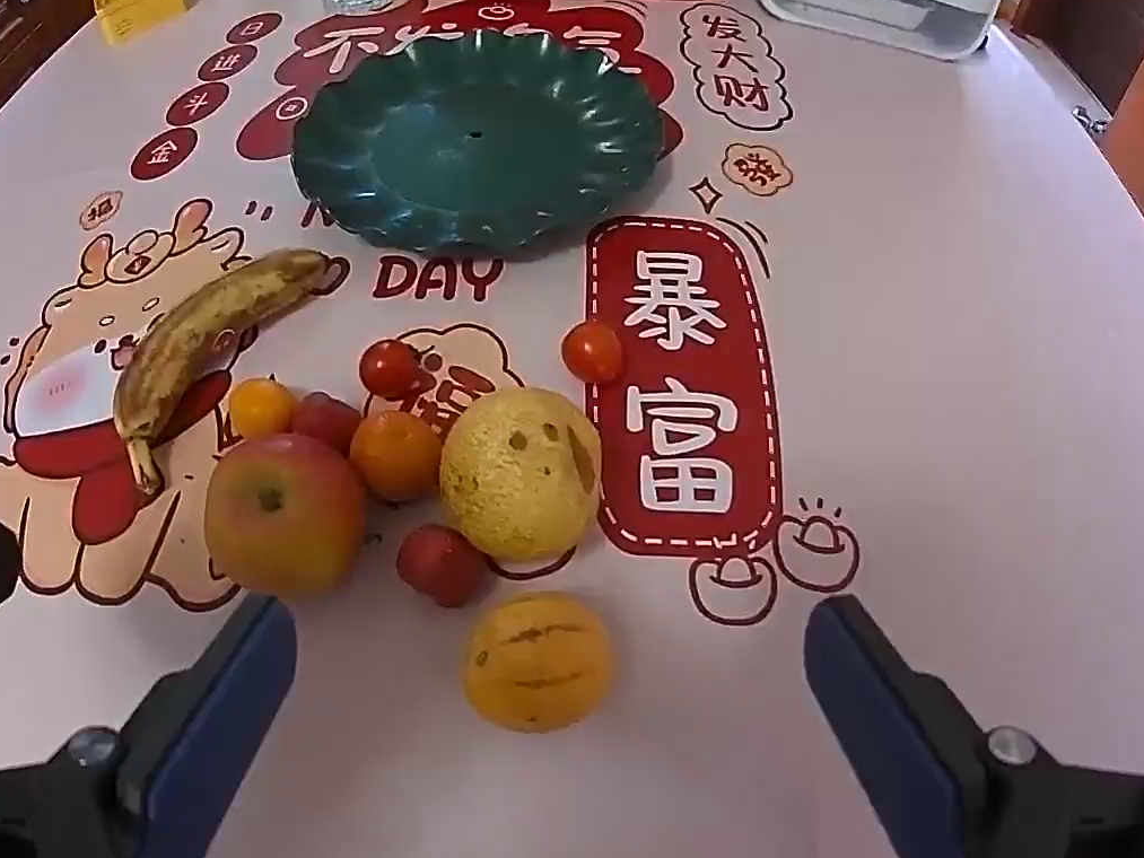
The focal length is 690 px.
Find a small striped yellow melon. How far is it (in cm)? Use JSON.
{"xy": [539, 660], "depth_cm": 21.8}
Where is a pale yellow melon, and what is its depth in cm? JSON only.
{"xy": [522, 474], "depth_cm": 23.6}
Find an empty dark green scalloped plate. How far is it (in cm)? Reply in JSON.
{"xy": [477, 141], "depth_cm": 42.6}
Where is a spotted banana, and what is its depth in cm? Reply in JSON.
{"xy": [206, 339], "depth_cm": 31.8}
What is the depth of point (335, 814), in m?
0.229
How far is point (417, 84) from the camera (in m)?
0.455
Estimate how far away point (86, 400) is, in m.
0.325
